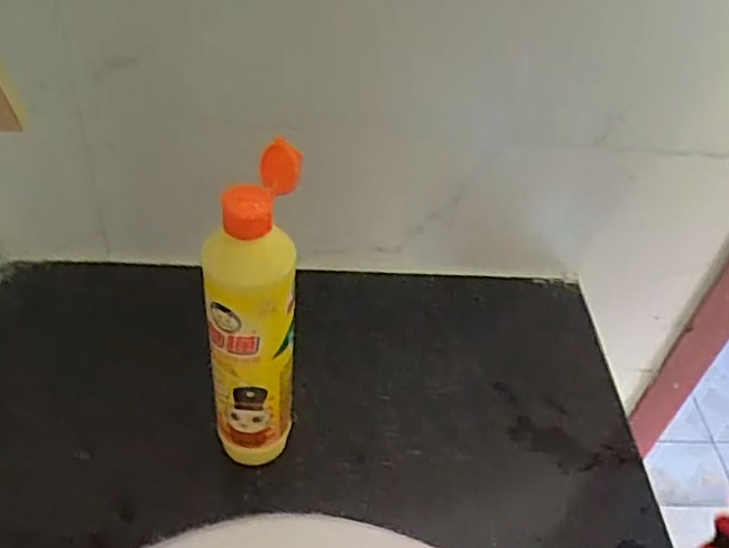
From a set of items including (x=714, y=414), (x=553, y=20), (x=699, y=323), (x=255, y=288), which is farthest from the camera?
(x=714, y=414)

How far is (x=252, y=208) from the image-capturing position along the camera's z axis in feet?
1.221

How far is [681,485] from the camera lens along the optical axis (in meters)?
1.396

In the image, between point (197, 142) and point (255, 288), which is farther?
point (197, 142)

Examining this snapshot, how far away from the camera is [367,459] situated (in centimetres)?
53.8

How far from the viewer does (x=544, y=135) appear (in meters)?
0.578

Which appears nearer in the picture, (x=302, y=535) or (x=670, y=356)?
(x=302, y=535)

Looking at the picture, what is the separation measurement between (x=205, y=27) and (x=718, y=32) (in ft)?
1.144

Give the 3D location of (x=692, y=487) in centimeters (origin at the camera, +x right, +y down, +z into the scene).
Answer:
(64.2, 41.8, 139.8)

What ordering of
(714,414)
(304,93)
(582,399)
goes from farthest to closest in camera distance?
(714,414) → (582,399) → (304,93)

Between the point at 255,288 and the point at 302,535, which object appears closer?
the point at 255,288

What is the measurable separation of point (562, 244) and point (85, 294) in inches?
17.39

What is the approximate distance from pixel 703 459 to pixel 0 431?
4.415 feet

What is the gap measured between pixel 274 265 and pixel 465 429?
0.247 m

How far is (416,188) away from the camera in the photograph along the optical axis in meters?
0.622

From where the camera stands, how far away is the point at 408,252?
66.9cm

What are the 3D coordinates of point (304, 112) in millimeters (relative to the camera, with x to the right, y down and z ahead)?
(-46, -125, 553)

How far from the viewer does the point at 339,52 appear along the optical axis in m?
0.512

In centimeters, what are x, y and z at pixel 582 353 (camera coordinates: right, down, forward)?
(19.5, 7.1, 63.9)

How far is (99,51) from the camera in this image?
1.629 ft

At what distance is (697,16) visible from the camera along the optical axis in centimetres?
46.1

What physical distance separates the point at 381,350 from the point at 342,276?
92mm

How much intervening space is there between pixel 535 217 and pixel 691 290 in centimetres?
19.4
